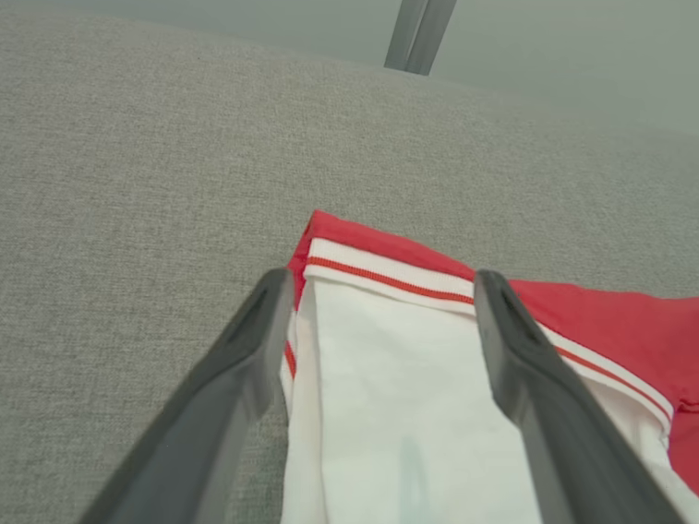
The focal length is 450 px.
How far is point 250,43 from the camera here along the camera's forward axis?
1.205ft

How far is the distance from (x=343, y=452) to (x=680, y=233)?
295mm

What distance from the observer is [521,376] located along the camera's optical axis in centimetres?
7.5

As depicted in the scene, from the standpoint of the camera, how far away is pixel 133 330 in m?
0.177

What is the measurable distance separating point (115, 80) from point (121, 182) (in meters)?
0.098

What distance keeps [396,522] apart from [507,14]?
71.0cm

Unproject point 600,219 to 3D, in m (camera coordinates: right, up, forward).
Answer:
(0.171, 0.030, 0.292)

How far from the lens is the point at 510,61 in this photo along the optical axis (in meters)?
0.702

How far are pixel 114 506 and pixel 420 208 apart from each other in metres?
0.220

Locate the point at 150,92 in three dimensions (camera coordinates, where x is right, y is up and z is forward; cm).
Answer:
(-12.2, 10.5, 27.9)

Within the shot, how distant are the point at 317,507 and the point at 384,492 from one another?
23 mm

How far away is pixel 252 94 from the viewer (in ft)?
0.990

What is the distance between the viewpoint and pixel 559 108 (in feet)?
1.394

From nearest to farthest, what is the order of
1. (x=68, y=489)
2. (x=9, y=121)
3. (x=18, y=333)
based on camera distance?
(x=68, y=489) → (x=18, y=333) → (x=9, y=121)

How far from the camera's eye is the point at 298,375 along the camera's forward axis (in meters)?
0.169

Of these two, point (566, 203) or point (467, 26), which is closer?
point (566, 203)

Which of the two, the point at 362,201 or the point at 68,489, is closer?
the point at 68,489

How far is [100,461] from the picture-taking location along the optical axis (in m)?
0.148

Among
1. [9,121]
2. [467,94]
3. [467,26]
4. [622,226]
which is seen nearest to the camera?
[9,121]

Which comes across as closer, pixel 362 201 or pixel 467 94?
pixel 362 201

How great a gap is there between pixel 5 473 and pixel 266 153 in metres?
0.187

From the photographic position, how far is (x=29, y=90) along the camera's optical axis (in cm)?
25.7

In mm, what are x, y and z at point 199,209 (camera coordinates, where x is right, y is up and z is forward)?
(-72, 26, 222)
